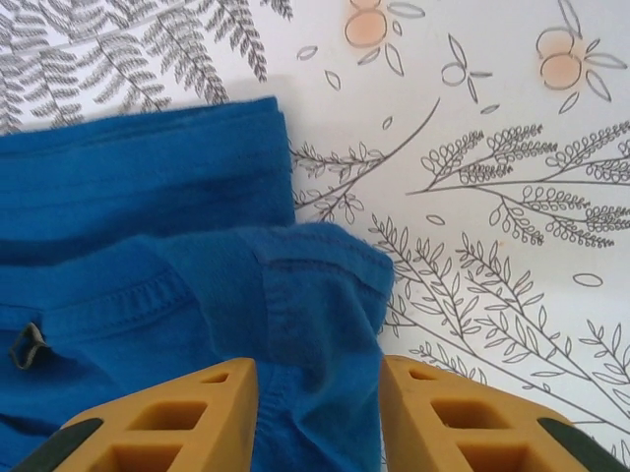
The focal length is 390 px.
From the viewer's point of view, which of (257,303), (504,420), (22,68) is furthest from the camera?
(22,68)

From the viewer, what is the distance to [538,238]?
0.116 m

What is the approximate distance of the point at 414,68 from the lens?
0.387 feet

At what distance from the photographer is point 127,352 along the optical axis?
0.405ft

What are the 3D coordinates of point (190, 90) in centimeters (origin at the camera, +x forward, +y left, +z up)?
(13.3, 4.3, 5.0)

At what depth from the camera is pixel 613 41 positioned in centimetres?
10.7

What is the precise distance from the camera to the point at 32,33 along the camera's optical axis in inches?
5.62

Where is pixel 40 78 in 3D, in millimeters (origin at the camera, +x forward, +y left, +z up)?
(144, 103, 59)

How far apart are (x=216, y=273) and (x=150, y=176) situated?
42mm

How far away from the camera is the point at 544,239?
4.55 inches

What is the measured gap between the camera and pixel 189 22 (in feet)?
0.428

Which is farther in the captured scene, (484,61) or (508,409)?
(484,61)

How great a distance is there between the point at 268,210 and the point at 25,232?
0.286ft

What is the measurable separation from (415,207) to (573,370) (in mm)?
69

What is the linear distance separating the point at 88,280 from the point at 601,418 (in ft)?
0.546

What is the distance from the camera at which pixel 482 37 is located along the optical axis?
4.46 inches

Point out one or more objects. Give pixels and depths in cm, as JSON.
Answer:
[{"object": "shirt", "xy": [306, 296], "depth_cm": 10.4}]

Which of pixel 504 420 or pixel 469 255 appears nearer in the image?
pixel 504 420
